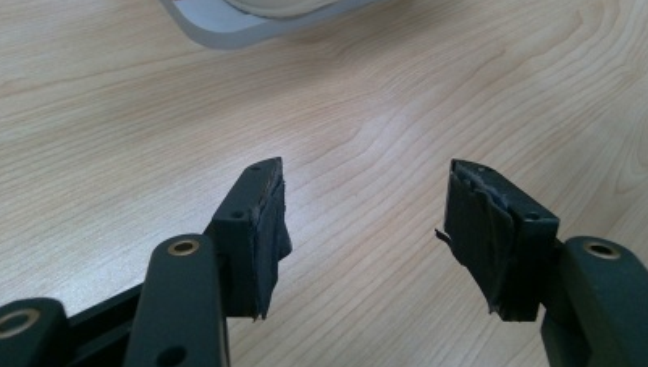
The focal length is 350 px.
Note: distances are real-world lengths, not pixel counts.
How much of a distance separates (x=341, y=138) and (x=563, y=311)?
0.139 meters

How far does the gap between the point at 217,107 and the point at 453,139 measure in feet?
0.455

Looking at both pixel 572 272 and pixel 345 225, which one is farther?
pixel 345 225

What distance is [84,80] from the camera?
0.166 metres

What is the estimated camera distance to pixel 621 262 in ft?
0.200

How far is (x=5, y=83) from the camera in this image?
0.156 metres

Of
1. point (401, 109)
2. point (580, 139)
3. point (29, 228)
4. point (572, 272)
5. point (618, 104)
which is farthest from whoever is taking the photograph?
point (618, 104)

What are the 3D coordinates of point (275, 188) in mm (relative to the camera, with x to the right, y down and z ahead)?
(-13, 1, 95)

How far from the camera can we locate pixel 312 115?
7.60 inches

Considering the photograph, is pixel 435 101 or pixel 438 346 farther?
pixel 435 101

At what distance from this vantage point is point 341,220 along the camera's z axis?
0.562ft

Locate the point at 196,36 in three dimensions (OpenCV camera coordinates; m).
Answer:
(-0.069, -0.079, 0.189)

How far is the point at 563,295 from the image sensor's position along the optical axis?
0.067m

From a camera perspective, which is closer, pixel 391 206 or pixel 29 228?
pixel 29 228

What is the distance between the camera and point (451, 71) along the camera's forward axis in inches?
9.47

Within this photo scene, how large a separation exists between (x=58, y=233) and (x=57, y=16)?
114 millimetres

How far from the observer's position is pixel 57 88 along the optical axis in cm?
16.1

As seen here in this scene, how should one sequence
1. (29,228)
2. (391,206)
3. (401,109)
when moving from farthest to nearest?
(401,109) > (391,206) > (29,228)

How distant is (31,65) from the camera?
0.162 meters

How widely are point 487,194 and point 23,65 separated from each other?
0.200 meters

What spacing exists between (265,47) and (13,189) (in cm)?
13.6

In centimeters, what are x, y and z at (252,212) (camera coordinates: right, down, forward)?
(-1.5, 0.6, 7.5)

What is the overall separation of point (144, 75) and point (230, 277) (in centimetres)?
14.3
